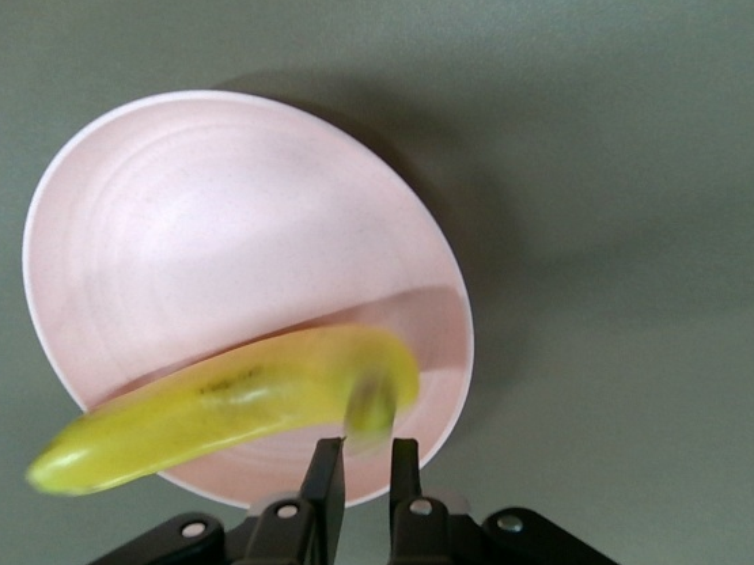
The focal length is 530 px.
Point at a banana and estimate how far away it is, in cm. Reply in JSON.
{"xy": [223, 404], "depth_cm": 17.8}
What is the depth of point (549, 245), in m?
0.214
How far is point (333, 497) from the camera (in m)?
0.143
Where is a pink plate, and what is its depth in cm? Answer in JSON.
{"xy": [209, 220], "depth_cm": 22.6}
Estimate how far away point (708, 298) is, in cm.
21.3
